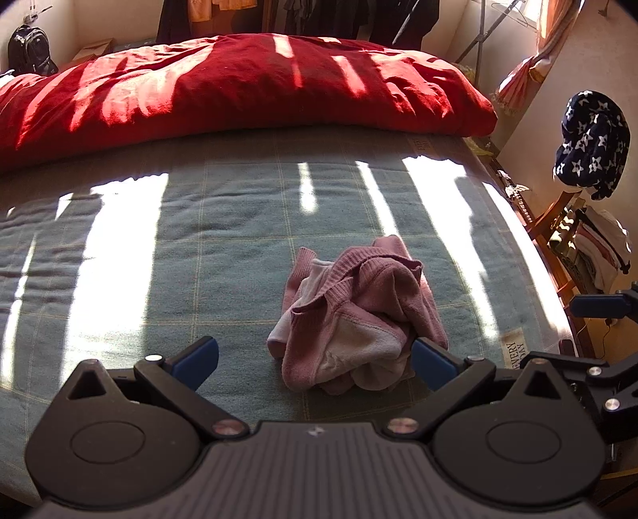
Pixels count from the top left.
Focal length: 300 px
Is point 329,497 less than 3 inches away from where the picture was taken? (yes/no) yes
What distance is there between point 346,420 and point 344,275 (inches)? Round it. 8 inches
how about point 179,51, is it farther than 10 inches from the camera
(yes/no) yes
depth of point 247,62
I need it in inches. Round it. 25 inches
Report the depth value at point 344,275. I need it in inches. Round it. 14 inches
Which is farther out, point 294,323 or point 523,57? point 523,57
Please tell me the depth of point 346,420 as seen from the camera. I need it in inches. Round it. 14 inches
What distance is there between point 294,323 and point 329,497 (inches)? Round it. 12 inches
